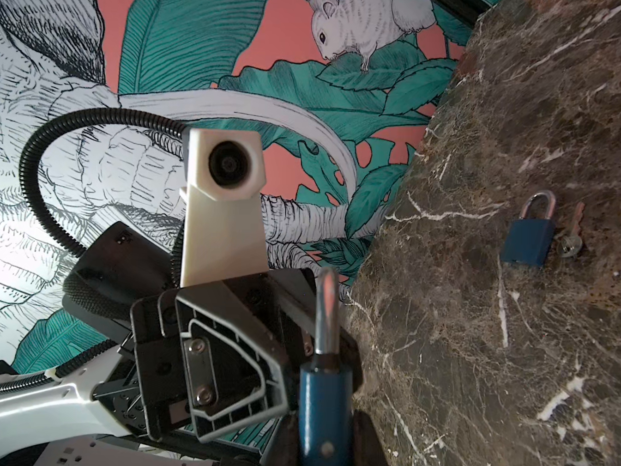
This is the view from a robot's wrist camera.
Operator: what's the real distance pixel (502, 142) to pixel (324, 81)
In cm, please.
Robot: 34.7
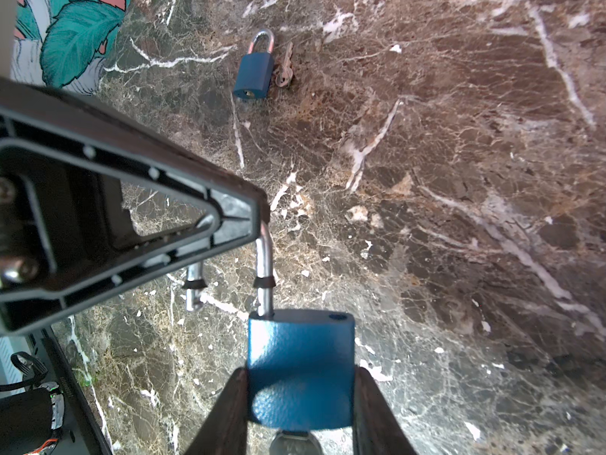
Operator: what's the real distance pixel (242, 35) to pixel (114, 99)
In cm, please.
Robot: 24.2
